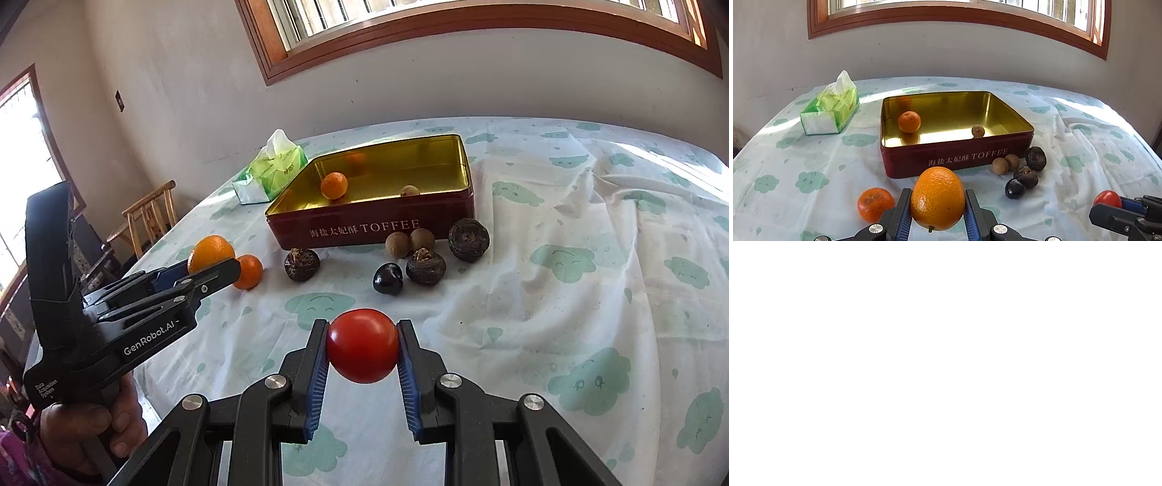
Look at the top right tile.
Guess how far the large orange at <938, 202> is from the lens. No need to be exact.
10 cm.
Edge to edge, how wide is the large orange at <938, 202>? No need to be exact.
3 cm.
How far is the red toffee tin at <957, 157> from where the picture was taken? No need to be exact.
25 cm.
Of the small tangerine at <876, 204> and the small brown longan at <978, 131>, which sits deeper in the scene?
The small brown longan.
